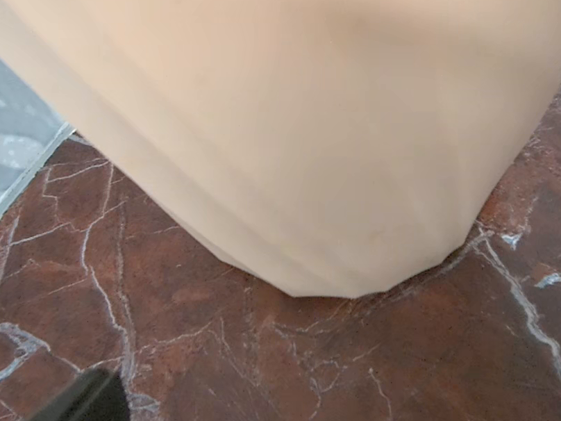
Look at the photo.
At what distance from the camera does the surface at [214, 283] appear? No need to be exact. 21 centimeters
